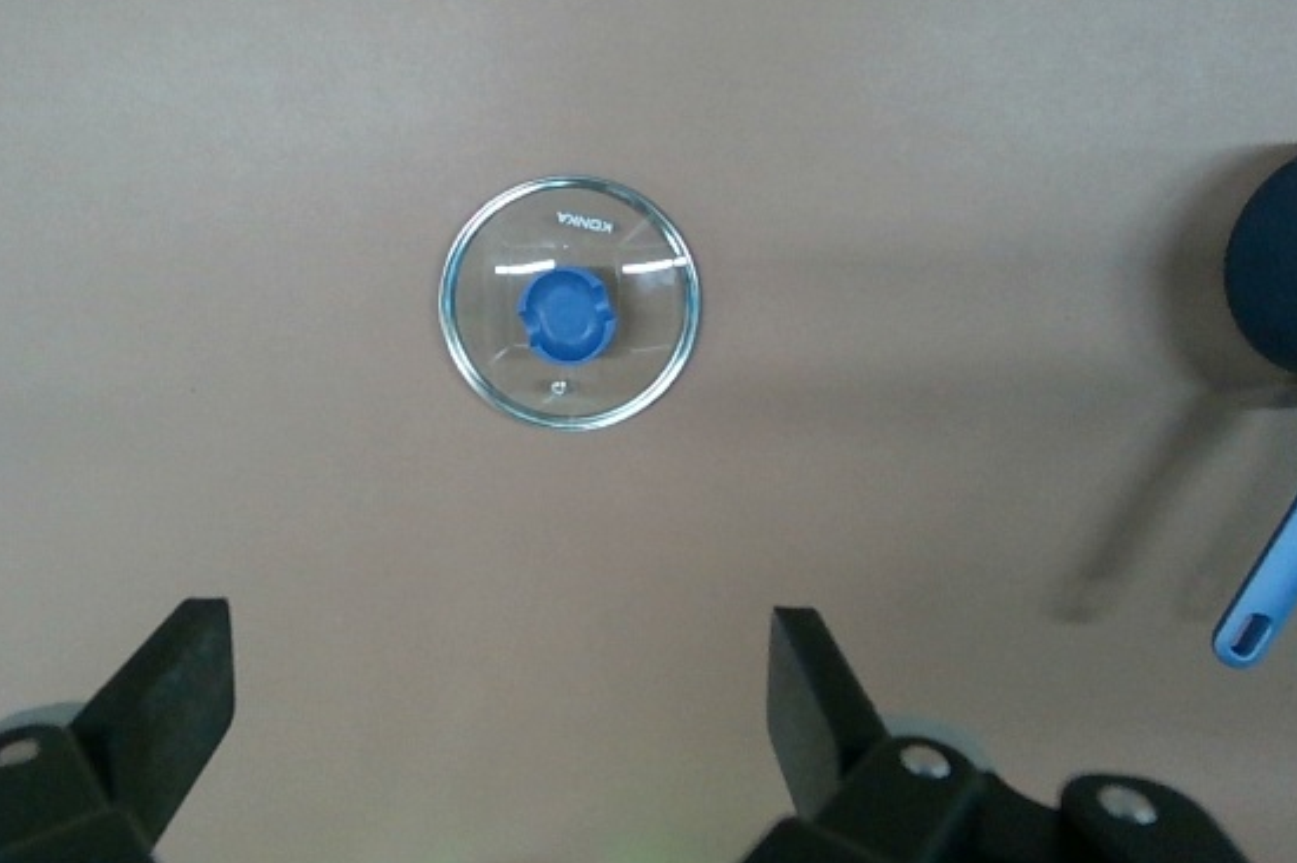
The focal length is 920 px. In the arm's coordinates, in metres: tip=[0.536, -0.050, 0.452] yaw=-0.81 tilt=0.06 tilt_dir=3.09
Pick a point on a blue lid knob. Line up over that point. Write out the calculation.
Blue lid knob: at (564, 310)
Spot straight below the gripper: (569, 332)
Gap right in the picture ≈ -0.002 m
Gap up in the picture ≈ 0.013 m
Picture right, in the arm's axes = (cos(yaw), sin(yaw)) = (cos(-0.81), sin(-0.81)) = (0.689, -0.724)
Picture up, in the arm's axes = (-sin(yaw), cos(yaw)) = (0.724, 0.689)
Move = gap right × picture right + gap up × picture up = -0.002 × (0.689, -0.724) + 0.013 × (0.724, 0.689) = (0.008, 0.010) m
New position = tip + move = (0.536, -0.050) + (0.008, 0.010) = (0.544, -0.040) m
Distance to move = √(0.008² + 0.010²) = 0.013 m
Lined up before the move (within 0.02 m)? 0.013 < 0.02, so yes
